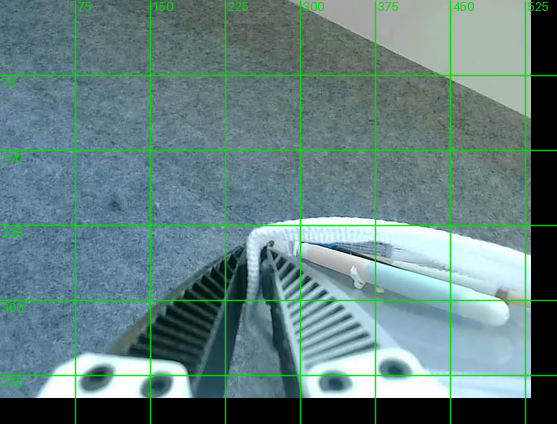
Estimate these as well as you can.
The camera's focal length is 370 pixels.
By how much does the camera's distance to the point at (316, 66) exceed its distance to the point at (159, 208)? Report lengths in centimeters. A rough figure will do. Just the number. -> 14
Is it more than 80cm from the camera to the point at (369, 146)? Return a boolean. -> false
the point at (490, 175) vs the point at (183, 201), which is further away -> point at (490, 175)
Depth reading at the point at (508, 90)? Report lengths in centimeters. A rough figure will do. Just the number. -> 43
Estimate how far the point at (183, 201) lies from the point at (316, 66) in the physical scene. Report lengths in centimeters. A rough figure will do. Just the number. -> 24
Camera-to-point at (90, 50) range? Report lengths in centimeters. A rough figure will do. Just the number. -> 40
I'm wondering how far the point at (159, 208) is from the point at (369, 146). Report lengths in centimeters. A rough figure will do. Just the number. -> 22
